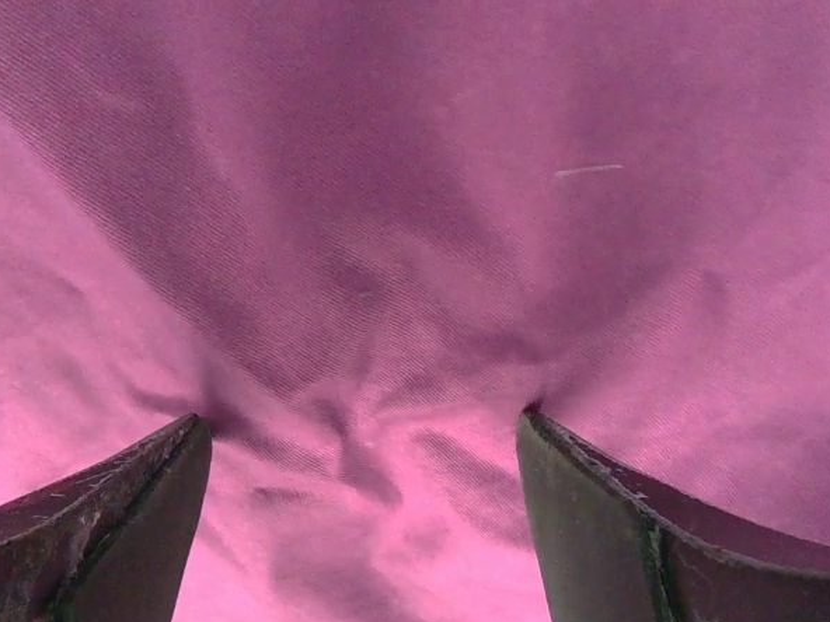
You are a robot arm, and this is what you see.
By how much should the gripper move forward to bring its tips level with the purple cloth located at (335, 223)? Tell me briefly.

1.4 cm from the fingertips.

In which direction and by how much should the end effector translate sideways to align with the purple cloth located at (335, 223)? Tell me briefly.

Should be 0.4 cm left.

